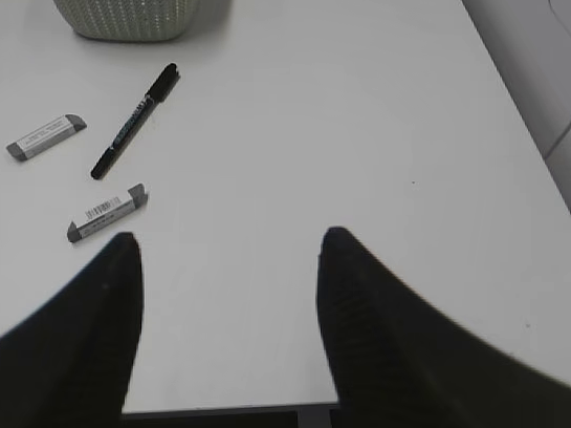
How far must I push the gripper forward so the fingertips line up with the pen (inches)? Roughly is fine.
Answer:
Looks like 13 inches.
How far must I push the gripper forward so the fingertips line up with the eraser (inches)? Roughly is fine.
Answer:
Looks like 9 inches.
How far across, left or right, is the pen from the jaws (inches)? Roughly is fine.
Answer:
For the pen: 3 inches left.
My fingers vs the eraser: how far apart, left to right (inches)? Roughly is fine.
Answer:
3 inches left, more or less.
